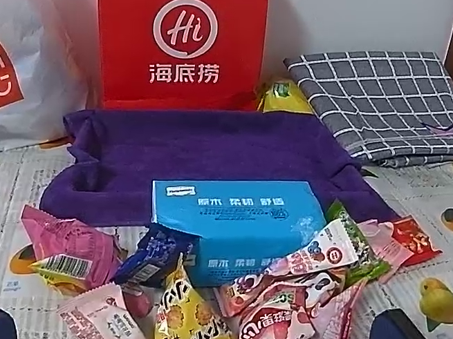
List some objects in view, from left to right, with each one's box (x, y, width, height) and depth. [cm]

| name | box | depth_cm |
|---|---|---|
| pink snack bag | [21, 205, 99, 84] | 31.7 |
| yellow snack bag | [30, 254, 61, 42] | 30.8 |
| purple towel | [40, 110, 358, 116] | 54.5 |
| dark blue snack bag | [112, 224, 84, 63] | 31.6 |
| blue tissue pack | [152, 180, 174, 107] | 35.3 |
| pink snack bag | [217, 220, 141, 97] | 33.6 |
| yellow snack bag | [257, 79, 56, 35] | 63.4 |
| green snack bag | [326, 200, 64, 89] | 37.4 |
| red snack packet | [359, 217, 83, 50] | 41.7 |

